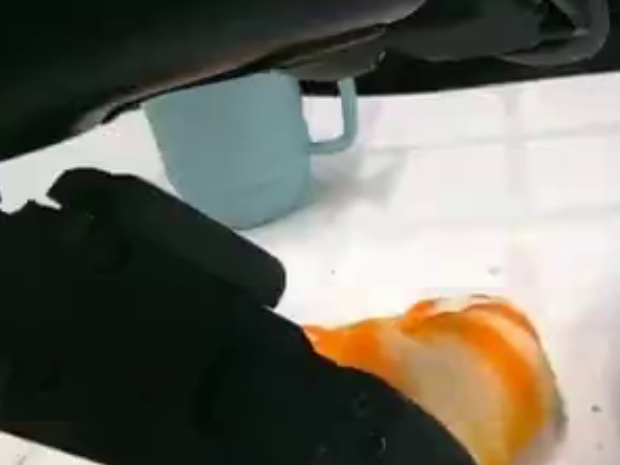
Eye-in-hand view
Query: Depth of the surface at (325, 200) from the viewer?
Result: 17.3 inches
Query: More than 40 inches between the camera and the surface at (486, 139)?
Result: nope
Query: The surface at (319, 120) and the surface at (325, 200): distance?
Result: 4.2 inches
